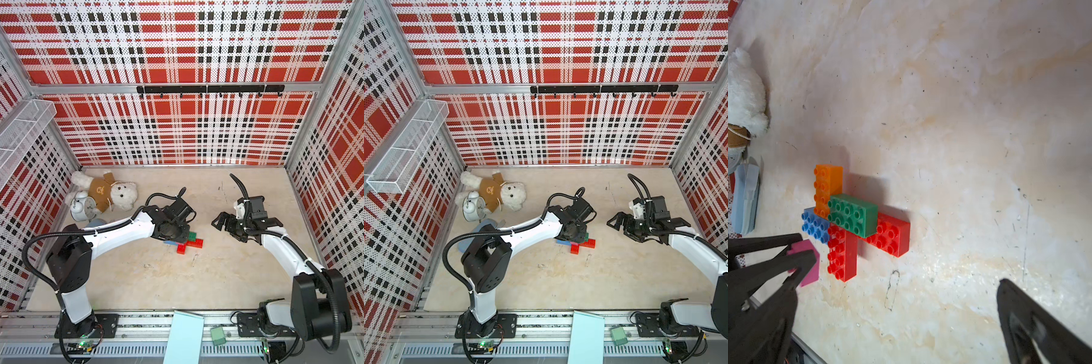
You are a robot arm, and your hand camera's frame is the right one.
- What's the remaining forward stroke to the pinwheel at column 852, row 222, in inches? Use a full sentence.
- Counting only the direction the gripper points, the pinwheel at column 852, row 222 is ahead of the jaw tips by 4.8in.
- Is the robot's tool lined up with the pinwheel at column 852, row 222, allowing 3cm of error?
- No
